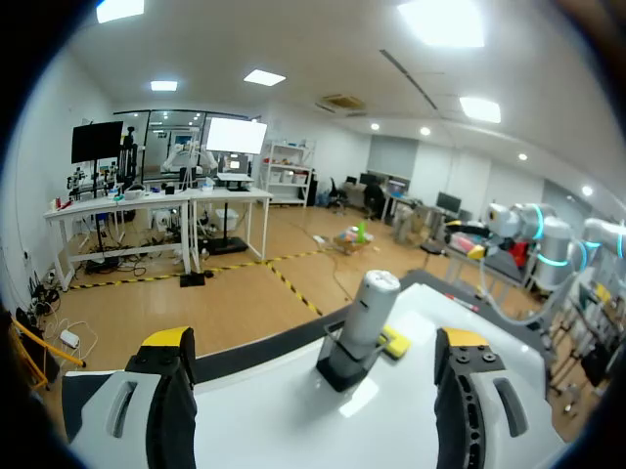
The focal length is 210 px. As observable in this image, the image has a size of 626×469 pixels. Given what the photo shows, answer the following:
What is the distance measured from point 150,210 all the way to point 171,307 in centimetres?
229.6

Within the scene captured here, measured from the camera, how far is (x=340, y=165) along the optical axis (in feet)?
17.87

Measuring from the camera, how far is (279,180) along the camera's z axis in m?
4.47

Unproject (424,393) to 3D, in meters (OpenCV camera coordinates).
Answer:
(0.193, 0.273, 0.261)

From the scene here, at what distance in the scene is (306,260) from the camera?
2.43 m

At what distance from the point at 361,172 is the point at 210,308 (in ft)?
18.41

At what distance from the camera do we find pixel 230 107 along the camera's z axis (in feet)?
13.88

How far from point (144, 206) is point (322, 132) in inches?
182.88

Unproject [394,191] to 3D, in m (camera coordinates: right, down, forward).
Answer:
(1.954, -1.292, 4.921)

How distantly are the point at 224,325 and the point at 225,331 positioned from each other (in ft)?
0.19

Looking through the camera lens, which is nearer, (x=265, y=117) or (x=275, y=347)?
(x=275, y=347)

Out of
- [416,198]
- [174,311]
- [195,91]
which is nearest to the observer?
[174,311]

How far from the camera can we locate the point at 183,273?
65.47 inches

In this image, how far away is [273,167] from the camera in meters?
4.49

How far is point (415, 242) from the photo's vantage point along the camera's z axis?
3.61 m

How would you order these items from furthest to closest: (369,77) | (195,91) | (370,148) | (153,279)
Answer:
(370,148) → (195,91) → (369,77) → (153,279)

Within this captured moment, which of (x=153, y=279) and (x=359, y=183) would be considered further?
(x=359, y=183)

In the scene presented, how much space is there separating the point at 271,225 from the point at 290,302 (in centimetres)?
197.8

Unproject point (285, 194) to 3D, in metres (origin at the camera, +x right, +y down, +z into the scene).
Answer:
(-0.793, -1.135, 4.901)

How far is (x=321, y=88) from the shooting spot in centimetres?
302.3

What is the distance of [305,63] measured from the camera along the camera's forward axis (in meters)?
2.15

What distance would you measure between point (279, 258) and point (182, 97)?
4.72 metres
